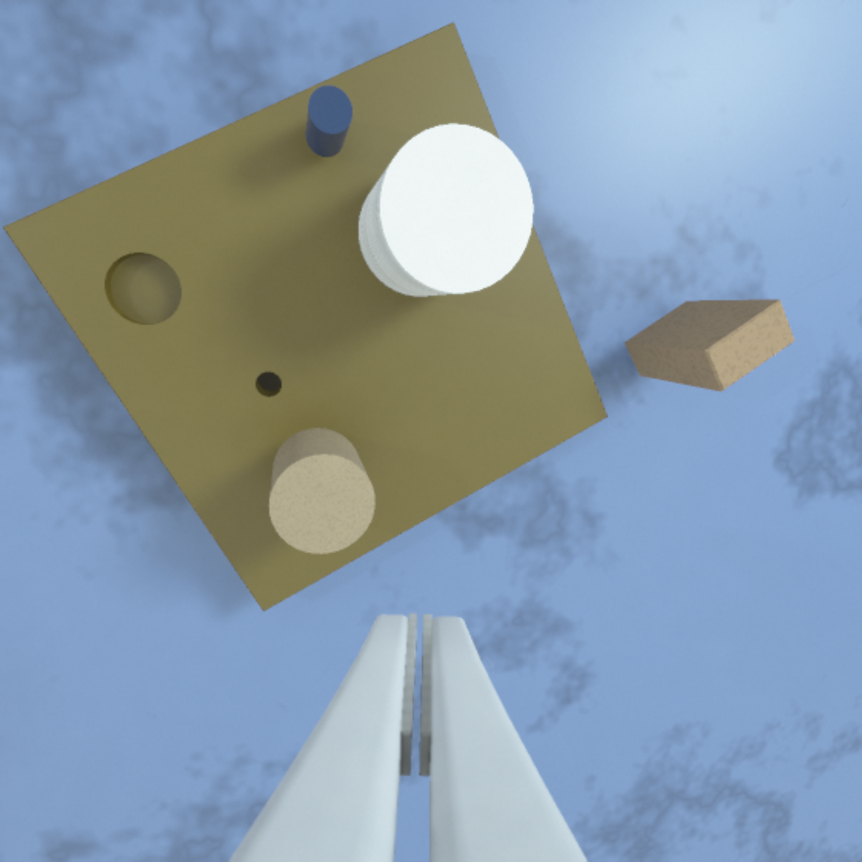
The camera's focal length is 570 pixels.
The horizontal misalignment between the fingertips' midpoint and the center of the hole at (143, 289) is 8.5 cm.
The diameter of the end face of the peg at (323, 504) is 3.1 cm.
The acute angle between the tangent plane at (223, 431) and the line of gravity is 90 degrees.
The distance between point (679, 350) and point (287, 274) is 14.3 cm.
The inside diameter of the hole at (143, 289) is 2.2 cm.
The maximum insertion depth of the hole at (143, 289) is 0.6 cm.
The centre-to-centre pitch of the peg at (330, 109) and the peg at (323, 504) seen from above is 11.1 cm.
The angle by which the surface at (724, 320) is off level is 90 degrees.
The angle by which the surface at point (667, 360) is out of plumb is 0 degrees.
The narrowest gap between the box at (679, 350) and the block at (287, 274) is 2.8 cm.
